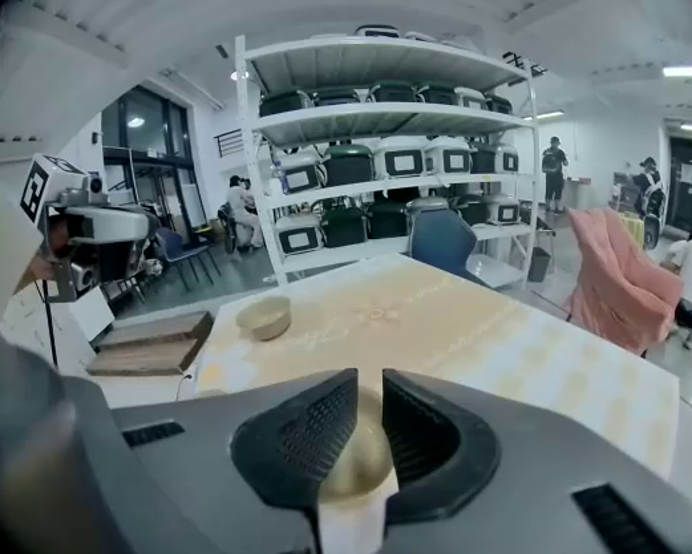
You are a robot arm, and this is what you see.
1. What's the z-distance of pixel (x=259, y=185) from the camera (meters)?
approx. 0.965 meters
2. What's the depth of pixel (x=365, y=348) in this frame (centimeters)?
approx. 32.0 centimeters
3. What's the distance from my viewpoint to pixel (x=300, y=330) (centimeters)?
approx. 40.1 centimeters
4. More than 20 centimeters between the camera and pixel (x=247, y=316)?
yes
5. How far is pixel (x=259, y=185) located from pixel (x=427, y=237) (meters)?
approx. 0.971 meters
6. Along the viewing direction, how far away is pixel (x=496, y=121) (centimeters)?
approx. 93.2 centimeters
